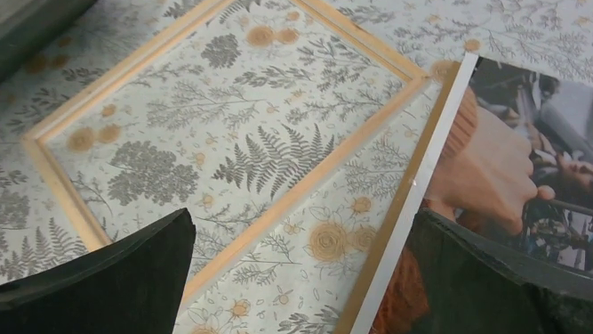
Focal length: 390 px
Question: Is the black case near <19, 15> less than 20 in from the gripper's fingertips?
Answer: Yes

